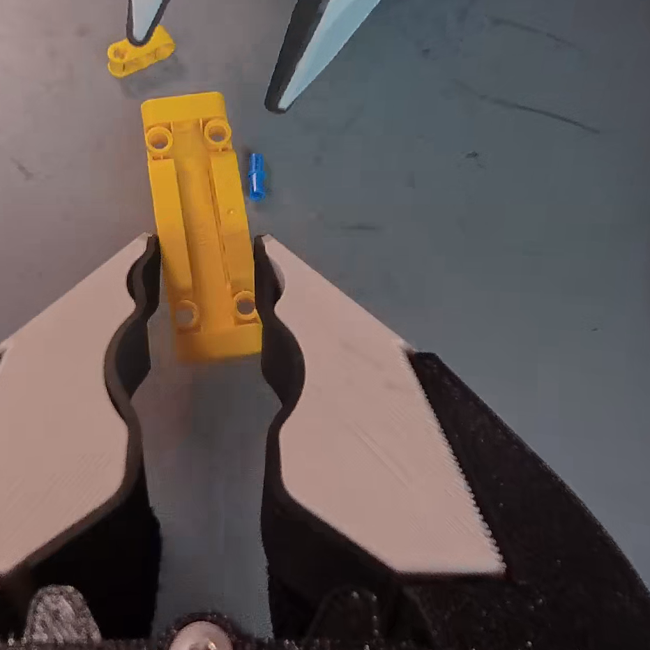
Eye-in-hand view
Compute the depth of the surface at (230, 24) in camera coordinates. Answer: The depth is 19.4 centimetres.
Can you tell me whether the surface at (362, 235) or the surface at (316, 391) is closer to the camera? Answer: Looks like the surface at (316, 391).
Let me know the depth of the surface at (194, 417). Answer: Around 15.9 centimetres.
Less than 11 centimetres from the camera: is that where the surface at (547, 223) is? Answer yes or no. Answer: No
